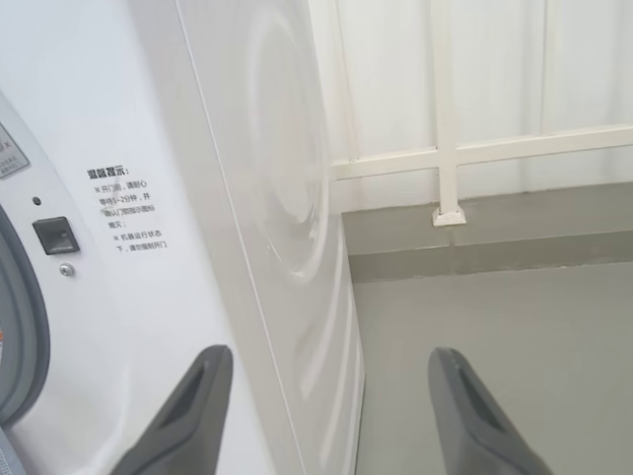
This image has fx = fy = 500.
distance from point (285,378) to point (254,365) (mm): 66
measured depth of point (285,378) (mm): 361
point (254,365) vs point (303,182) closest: point (254,365)
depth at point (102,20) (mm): 212
